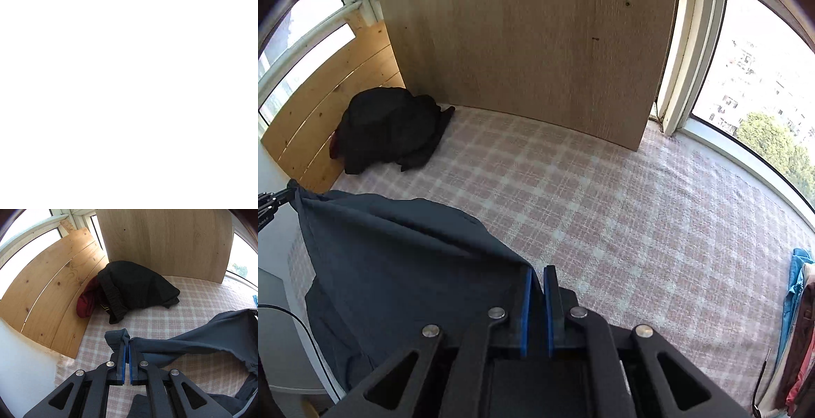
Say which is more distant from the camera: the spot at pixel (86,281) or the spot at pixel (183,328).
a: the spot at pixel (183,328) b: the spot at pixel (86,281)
b
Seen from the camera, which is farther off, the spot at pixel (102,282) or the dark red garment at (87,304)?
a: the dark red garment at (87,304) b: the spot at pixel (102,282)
a
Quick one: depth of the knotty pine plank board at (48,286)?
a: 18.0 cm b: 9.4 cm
a
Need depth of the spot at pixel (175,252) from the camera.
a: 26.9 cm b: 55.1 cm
a
